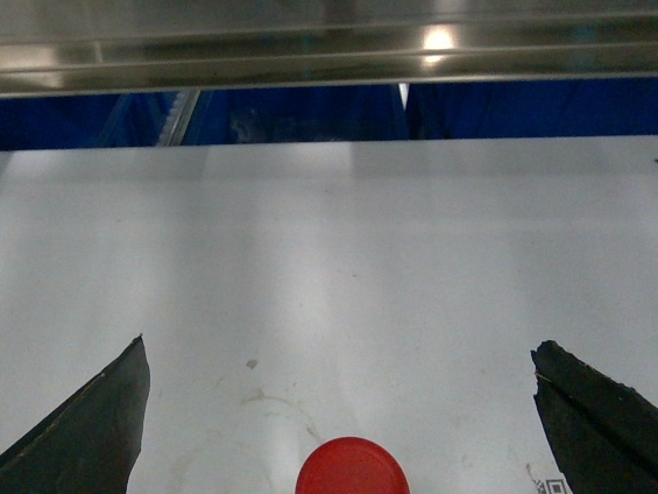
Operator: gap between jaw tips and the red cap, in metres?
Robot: 0.073
